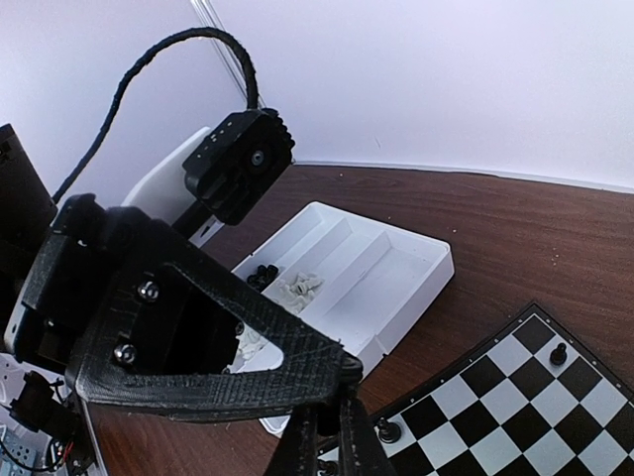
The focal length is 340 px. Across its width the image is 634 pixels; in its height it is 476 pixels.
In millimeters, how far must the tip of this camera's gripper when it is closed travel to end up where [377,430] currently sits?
207

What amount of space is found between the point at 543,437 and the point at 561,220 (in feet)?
0.907

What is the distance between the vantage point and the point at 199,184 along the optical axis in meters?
0.136

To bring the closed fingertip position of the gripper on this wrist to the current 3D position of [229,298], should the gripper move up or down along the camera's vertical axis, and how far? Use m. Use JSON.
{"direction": "up", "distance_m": 0.036}

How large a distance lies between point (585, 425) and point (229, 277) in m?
0.282

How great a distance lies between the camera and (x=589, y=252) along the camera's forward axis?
0.302 m

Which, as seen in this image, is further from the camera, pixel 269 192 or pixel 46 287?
pixel 269 192

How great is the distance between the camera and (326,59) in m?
0.577

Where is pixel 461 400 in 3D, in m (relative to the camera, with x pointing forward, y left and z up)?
(0.248, -0.119, -0.141)

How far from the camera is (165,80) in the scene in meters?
0.632

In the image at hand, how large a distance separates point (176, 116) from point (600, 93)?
0.778 m

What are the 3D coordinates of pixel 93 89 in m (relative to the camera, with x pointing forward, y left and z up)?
(0.525, 0.459, 0.292)

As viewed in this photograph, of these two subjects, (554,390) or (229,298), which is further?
(554,390)

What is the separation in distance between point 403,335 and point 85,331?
30.9 cm

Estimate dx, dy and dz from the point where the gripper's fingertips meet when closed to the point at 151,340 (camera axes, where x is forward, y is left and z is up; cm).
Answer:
(0.1, 5.5, 2.1)

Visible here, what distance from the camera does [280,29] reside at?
586 mm

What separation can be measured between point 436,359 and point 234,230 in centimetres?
50.8

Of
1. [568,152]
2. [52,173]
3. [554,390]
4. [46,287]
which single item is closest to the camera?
[46,287]

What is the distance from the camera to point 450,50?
41.7 cm

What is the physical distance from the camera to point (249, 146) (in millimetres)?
146

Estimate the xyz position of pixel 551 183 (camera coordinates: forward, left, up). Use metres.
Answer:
(0.408, -0.333, 0.075)

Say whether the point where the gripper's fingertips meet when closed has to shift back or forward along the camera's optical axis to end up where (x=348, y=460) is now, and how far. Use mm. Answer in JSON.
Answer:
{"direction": "back", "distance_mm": 28}

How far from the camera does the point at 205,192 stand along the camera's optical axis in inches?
5.52

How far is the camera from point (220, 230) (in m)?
0.725

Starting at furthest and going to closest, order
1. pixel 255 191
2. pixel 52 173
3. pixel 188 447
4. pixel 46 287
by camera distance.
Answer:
1. pixel 52 173
2. pixel 188 447
3. pixel 255 191
4. pixel 46 287

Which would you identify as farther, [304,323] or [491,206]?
[491,206]
